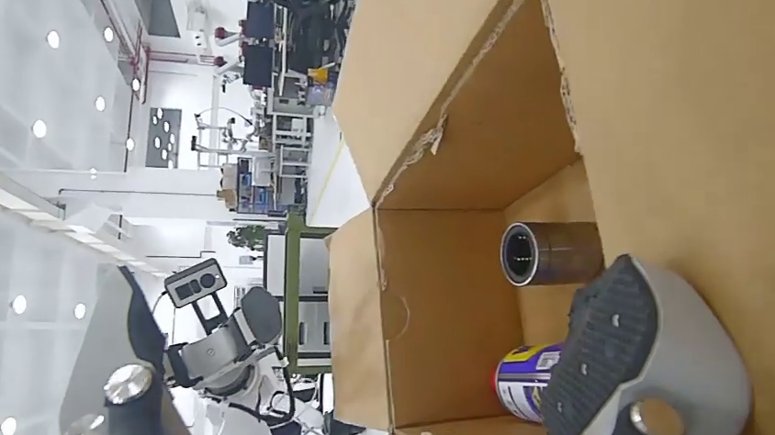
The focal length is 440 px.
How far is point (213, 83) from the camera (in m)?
6.344
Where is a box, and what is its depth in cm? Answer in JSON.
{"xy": [485, 61], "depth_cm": 23.4}
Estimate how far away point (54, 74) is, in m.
4.954
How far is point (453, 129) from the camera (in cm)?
30.6
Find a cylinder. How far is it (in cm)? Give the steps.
Pixel: (522, 376)
Edges: (514, 414), (532, 346)
Size in pixels = sqrt((532 - 514)**2 + (414 - 346)**2) = 70 px
Actual size ~ 6.0 cm
Distance = focal length * actual size / size in pixels = 440 * 6.0 / 70 = 37.7 cm
